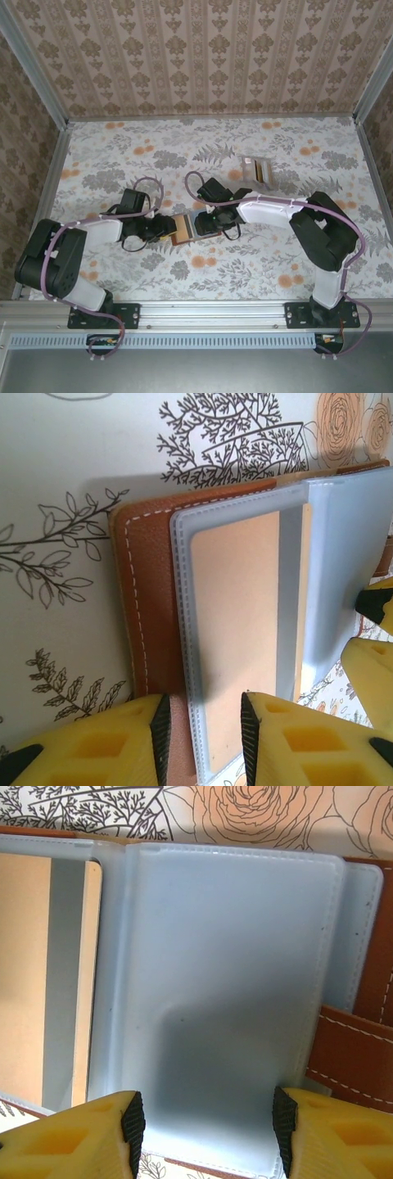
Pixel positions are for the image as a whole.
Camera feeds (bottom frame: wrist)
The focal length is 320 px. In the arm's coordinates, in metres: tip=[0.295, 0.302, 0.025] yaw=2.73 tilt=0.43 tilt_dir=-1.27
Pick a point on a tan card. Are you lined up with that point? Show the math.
Tan card: at (7, 974)
Spot straight below the gripper: (211, 1101)
Error right in the image ≈ -0.073 m
Error up in the image ≈ 0.037 m
Image right, in the arm's axes = (cos(yaw), sin(yaw)) = (cos(2.73), sin(2.73)) = (-0.916, 0.400)
Image up, in the arm's axes = (-sin(yaw), cos(yaw)) = (-0.400, -0.916)
Move = error right × image right + error up × image up = -0.073 × (-0.916, 0.400) + 0.037 × (-0.400, -0.916) = (0.052, -0.063) m
Target = tip + move = (0.295, 0.302) + (0.052, -0.063) = (0.347, 0.239) m
Length of the move = √(0.052² + (-0.063)²) = 0.082 m
Lined up (within 0.02 m)? 0.082 ≥ 0.02, so no
